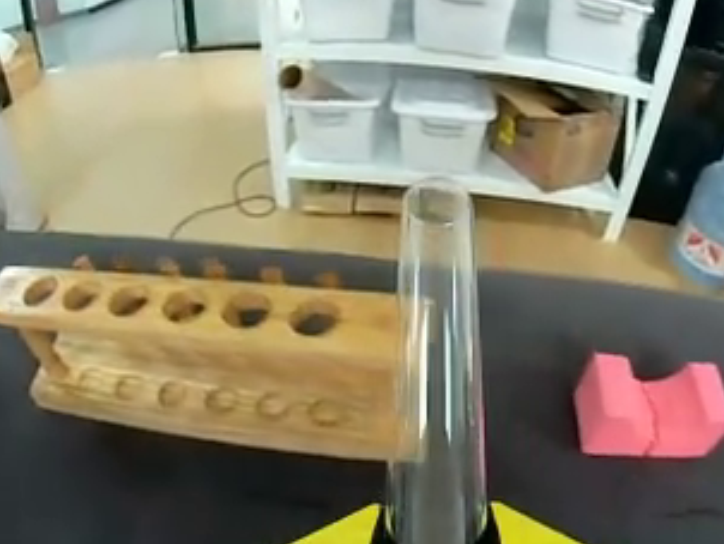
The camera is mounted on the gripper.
The spot at pixel (97, 166) has a depth from the camera of 2.102 m.
Checking the spot at pixel (557, 180) against the spot at pixel (298, 410), the one with less depth is the spot at pixel (298, 410).
Along the camera's viewing axis, the spot at pixel (610, 478) is 0.230 m out.
The spot at pixel (636, 39) has a depth from the camera of 1.162 m.
Depth-wise, of the spot at pixel (552, 331) and the spot at pixel (300, 317), the nearer is the spot at pixel (300, 317).
